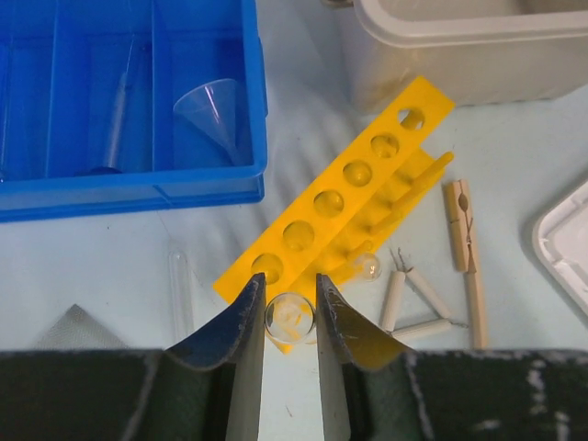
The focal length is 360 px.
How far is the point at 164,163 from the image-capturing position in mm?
314

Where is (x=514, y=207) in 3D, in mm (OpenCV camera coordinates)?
(219, -16, 360)

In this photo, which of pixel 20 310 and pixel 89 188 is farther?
pixel 20 310

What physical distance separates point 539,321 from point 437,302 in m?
0.103

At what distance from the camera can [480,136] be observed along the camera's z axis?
14.81 inches

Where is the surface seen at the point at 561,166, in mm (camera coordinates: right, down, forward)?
(277, -59, 372)

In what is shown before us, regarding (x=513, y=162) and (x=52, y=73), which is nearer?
(x=52, y=73)

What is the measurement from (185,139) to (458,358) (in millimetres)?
356

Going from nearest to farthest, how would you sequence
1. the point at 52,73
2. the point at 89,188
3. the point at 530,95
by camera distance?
the point at 89,188, the point at 52,73, the point at 530,95

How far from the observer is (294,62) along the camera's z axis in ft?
1.266

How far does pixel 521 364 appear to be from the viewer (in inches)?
1.27

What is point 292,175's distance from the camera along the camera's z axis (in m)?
0.356

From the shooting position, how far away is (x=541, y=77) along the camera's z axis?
0.326m

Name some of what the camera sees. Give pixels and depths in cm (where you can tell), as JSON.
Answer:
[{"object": "yellow test-tube rack", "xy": [343, 188], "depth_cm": 25.9}, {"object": "blue divided bin", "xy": [138, 188], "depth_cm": 28.2}, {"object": "clear funnel", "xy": [213, 103]}, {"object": "clear test tube", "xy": [290, 318]}]

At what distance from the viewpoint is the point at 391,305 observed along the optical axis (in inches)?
12.75

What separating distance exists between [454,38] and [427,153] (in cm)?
14.7

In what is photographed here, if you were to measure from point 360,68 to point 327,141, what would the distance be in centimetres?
8.3

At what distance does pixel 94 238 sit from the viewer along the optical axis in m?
0.332
